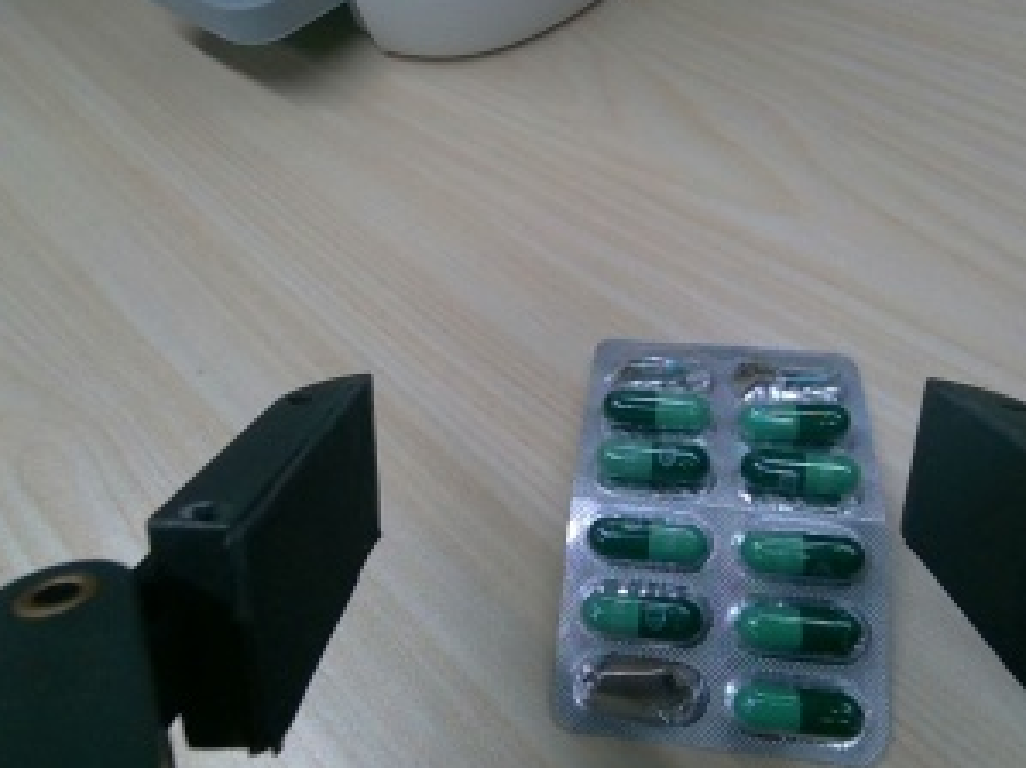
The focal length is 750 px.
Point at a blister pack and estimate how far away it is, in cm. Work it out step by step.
Position in the image: (729, 550)
Edge pixels: (565, 541), (887, 561)
Size in pixels = √((887 − 565)² + (561 − 541)²) = 323 px
Real size ≈ 5.6 cm
Depth = focal length × real size ÷ size in pixels = 750 × 5.6 ÷ 323 = 13.0 cm
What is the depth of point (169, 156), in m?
0.21
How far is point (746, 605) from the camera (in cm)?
12.6
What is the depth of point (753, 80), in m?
0.21
